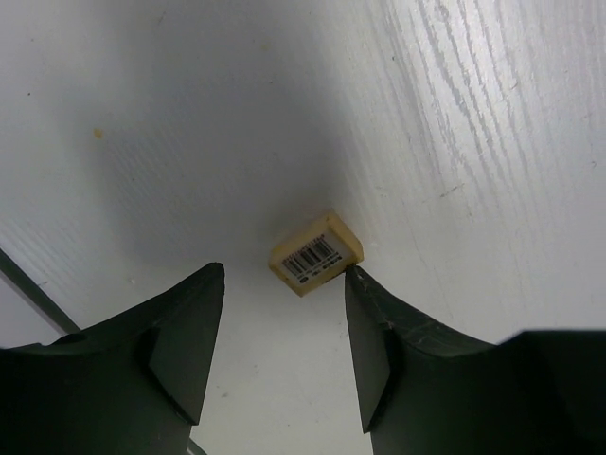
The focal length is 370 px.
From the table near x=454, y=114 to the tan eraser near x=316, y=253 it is 70 millimetres.
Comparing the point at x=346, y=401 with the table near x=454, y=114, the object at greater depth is the point at x=346, y=401.
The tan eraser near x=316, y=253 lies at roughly 145 millimetres from the camera.
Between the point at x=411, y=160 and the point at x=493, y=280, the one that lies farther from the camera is the point at x=493, y=280.
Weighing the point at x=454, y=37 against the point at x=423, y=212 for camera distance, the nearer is the point at x=454, y=37.
